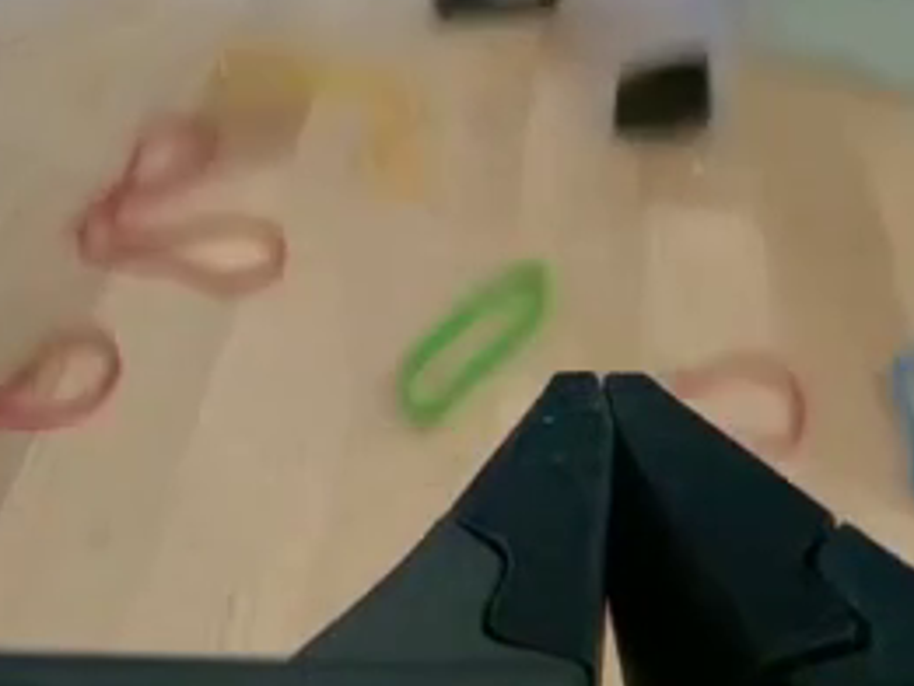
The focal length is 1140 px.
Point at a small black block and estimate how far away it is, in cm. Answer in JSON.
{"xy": [656, 89], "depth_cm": 47.5}
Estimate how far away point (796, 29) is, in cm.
51.2
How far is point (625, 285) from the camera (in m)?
0.409
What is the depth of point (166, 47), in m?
0.519
